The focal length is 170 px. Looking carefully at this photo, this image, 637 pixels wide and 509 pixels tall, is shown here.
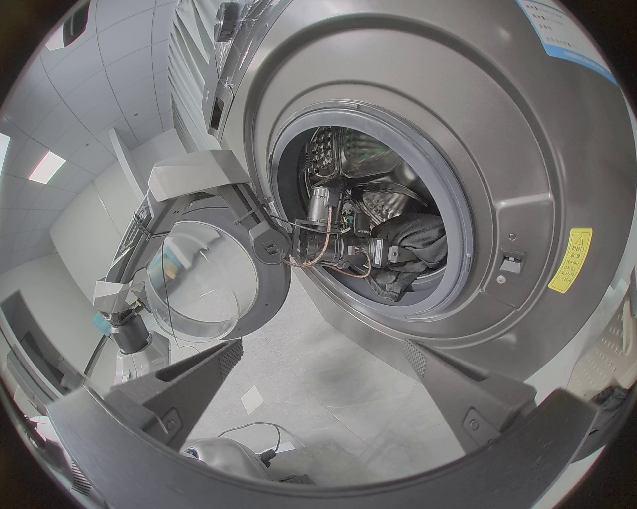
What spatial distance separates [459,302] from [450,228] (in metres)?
0.09

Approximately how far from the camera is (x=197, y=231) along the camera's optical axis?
33.1 centimetres

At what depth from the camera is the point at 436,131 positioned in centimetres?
8.7

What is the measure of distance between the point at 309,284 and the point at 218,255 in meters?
0.26

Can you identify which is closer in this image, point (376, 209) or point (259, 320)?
point (259, 320)

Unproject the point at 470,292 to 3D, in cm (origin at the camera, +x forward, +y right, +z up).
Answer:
(13.5, 15.1, -3.8)

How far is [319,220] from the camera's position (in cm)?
24.4

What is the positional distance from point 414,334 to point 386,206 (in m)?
0.38

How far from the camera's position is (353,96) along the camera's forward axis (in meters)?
0.11

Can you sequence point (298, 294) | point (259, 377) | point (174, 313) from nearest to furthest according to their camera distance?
point (174, 313)
point (259, 377)
point (298, 294)

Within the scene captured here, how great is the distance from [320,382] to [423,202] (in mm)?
631

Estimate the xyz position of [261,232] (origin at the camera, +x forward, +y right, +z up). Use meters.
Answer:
(0.222, -0.078, 0.029)

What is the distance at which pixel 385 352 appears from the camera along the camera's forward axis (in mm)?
405

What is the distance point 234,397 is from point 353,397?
49.8 centimetres

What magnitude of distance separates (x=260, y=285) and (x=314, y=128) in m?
0.37

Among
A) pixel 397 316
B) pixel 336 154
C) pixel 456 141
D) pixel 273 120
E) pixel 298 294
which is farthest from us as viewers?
pixel 298 294

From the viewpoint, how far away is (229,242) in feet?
1.18

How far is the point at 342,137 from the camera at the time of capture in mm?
449

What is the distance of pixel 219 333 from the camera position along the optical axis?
389mm

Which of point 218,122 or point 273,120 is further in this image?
point 218,122

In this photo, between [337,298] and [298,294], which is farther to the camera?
[298,294]

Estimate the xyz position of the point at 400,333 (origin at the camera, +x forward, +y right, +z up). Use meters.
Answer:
(0.288, 0.151, -0.150)

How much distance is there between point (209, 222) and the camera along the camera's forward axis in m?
0.33
